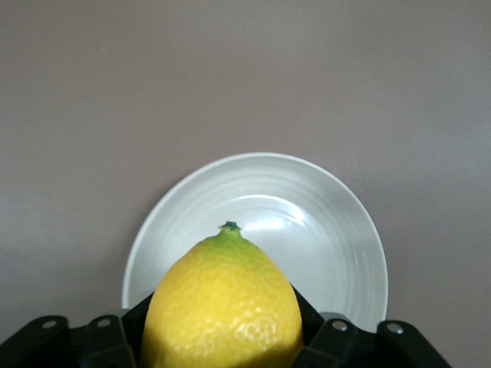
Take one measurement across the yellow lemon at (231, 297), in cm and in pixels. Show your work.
True span ≈ 5.6 cm
Edges: (152, 297), (295, 297)
Span in pixels = 295 − 152 = 143 px
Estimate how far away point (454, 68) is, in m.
0.316
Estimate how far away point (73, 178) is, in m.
0.210
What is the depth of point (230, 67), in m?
0.249
